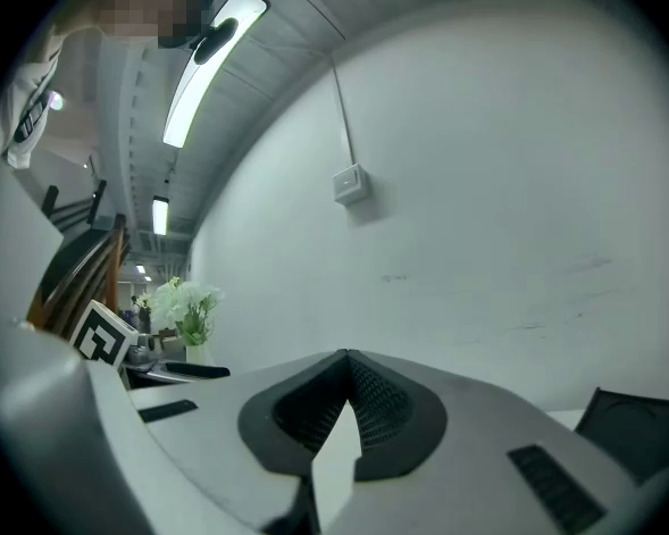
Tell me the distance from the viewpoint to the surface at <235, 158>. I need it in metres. 1.461 metres.
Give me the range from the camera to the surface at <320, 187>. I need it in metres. 0.560 metres.
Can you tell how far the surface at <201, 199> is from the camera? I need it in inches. 90.5 inches.
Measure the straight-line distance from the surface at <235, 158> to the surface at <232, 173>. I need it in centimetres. 20.1 centimetres.
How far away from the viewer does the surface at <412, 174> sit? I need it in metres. 0.358 metres.
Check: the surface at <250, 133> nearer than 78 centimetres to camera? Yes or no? No.
